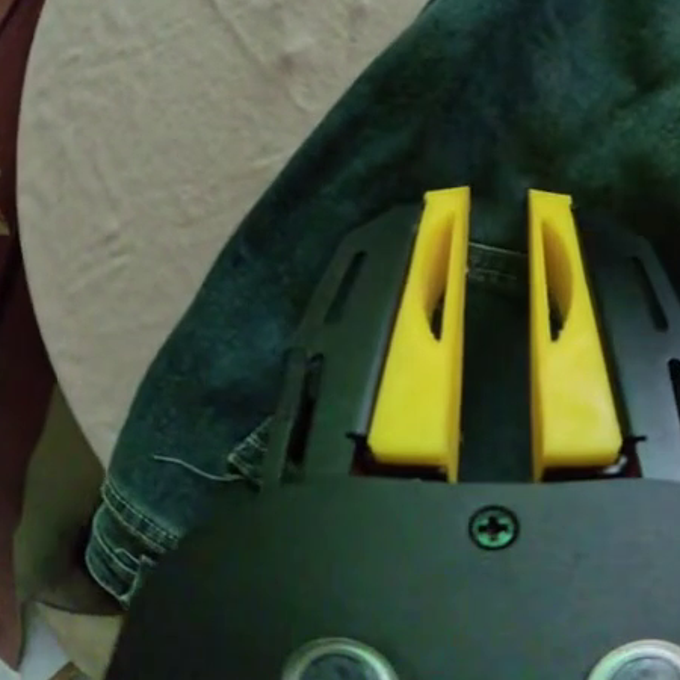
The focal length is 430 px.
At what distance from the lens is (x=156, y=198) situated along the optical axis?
0.27 m

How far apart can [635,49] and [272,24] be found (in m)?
0.23

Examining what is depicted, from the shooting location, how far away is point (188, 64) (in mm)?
246

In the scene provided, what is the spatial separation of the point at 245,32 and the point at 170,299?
0.17 m

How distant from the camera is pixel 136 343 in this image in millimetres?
292

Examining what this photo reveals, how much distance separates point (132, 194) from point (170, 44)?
10.5cm

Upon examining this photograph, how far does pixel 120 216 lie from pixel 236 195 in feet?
0.33

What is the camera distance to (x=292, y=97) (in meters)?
0.23

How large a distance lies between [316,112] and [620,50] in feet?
0.59

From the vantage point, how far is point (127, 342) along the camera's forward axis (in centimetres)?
29.5

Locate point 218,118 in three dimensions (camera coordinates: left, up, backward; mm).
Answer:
(84, 128, -243)

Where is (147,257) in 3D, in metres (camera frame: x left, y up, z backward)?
(0.130, 0.045, -0.277)

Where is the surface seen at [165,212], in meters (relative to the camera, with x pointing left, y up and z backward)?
(0.117, 0.073, -0.267)

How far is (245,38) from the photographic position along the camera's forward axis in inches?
9.01

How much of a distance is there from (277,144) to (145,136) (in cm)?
10.6

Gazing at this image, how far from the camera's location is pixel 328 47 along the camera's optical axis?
21.2 centimetres

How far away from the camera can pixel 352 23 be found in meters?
0.20

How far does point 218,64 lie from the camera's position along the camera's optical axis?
23.8 centimetres
